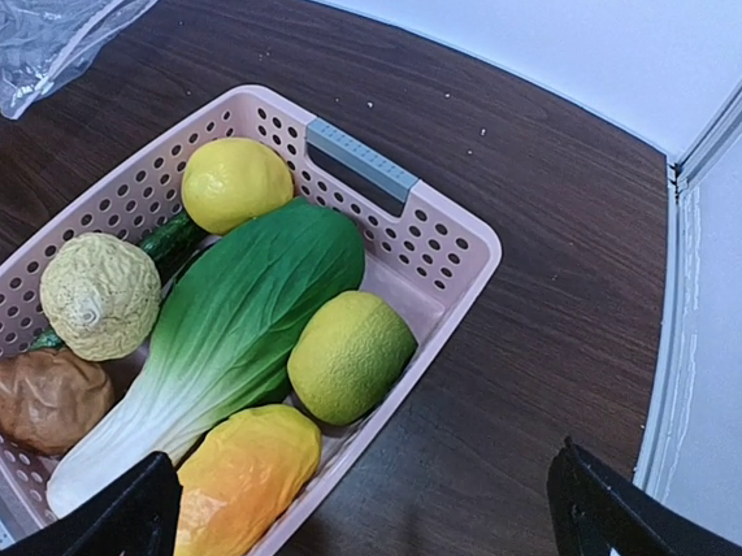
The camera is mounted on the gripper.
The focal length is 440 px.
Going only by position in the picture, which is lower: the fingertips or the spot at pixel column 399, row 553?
the spot at pixel column 399, row 553

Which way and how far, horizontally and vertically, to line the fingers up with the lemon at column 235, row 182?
left 3.0 inches, up 0.7 inches

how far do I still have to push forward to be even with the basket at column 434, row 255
roughly 7.3 inches

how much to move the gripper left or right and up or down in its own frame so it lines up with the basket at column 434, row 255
right 1.8 inches, down 1.1 inches

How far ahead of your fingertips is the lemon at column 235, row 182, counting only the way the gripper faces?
roughly 7.5 inches

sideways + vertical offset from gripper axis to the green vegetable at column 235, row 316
left 2.6 inches, down 1.4 inches

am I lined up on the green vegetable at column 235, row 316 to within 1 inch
no

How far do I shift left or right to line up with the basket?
right 1.8 inches

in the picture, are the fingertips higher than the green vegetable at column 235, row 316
no

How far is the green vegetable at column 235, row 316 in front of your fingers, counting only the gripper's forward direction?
roughly 4.9 inches

